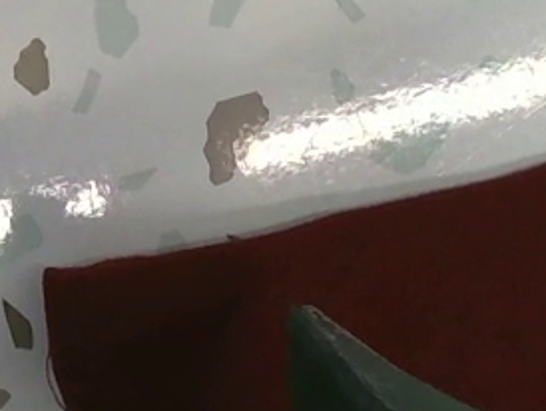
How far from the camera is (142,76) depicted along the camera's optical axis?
0.178m

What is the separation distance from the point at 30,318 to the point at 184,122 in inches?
2.30

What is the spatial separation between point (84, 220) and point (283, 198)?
0.153 feet

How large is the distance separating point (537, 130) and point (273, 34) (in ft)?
0.214

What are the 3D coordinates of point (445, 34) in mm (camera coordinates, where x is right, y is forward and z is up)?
(39, 186, 40)

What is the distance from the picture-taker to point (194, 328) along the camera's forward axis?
18.2 centimetres

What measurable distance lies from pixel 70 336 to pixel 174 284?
27mm

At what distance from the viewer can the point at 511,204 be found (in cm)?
19.0

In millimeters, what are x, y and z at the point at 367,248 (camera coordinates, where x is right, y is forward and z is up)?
(21, 186, -10)

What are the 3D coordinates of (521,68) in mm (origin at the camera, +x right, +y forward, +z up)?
(57, 189, 32)

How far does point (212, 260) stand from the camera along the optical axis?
7.15 inches

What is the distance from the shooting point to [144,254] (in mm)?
180

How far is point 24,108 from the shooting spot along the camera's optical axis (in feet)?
0.572

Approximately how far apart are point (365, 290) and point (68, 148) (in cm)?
7.7

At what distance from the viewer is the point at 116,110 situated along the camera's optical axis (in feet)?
0.582

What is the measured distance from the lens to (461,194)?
0.188 meters

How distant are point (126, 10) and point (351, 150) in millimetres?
61

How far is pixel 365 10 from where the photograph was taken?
0.603 ft
